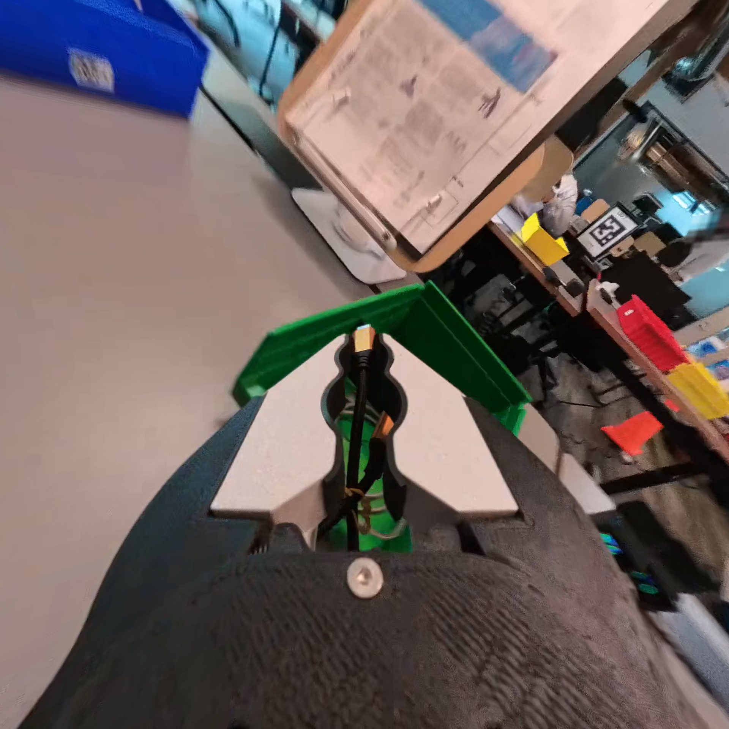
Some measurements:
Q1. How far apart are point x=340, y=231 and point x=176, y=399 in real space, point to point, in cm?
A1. approx. 42.2 centimetres

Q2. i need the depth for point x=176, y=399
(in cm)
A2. approx. 26.1 centimetres

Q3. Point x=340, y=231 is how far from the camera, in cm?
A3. approx. 56.0 centimetres

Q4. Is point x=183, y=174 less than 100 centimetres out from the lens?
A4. yes

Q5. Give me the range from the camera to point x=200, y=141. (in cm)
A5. approx. 48.6 centimetres

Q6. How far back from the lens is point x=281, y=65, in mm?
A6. approx. 3383 millimetres

